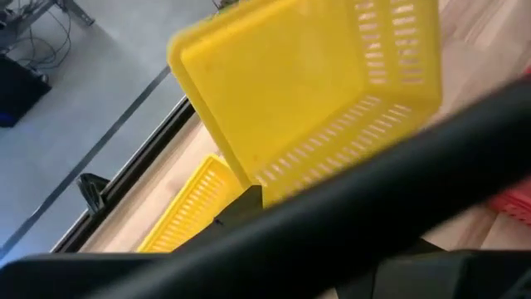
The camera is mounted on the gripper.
In the pointing direction, the distance still to close between the jaws and the yellow basket at pixel (211, 190) is 8.2 inches.
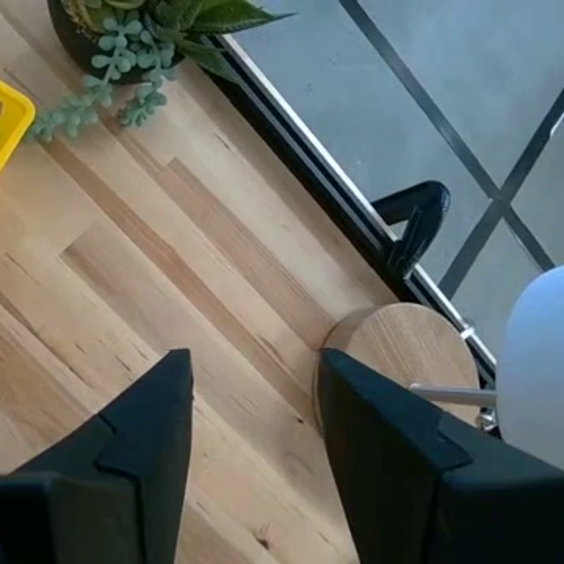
In the pointing direction, the distance still to close between the jaws and the potted plant is 9.4 inches.
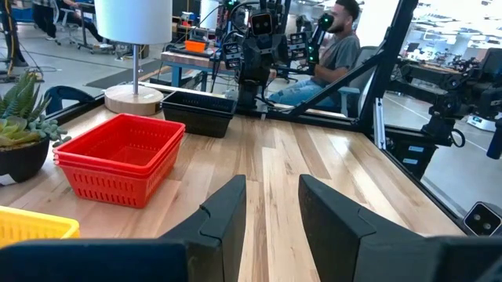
In the pointing direction, the distance still to close between the jaws and the small green plant at pixel (25, 126) is 8.3 inches.
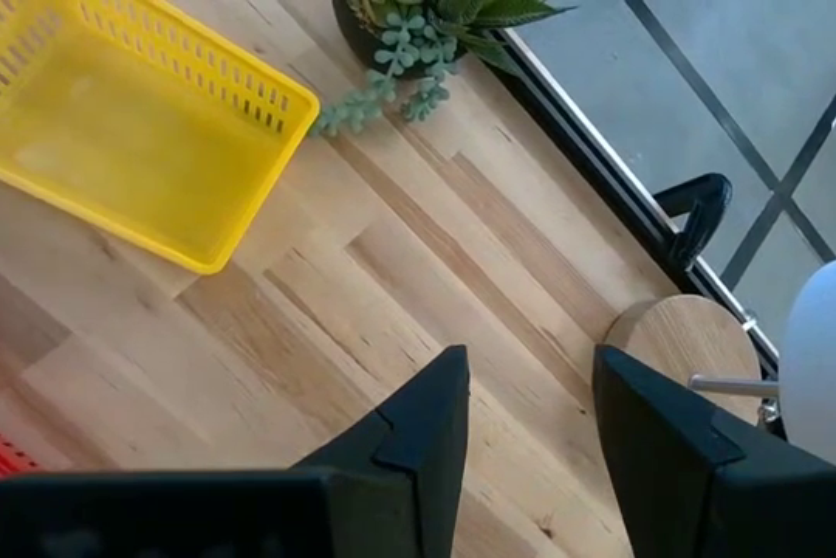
In the pointing direction, the distance still to close between the jaws and the yellow basket at pixel (147, 124) is 8.3 inches.
